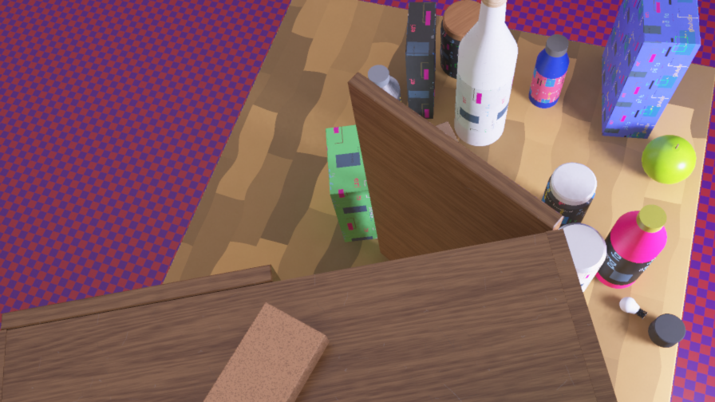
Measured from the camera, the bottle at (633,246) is 0.807 metres away.
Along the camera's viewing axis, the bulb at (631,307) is 0.891 metres out.
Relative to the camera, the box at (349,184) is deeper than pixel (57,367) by 0.338 metres.
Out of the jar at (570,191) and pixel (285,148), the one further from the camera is pixel (285,148).
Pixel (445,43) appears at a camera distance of 1.024 metres.
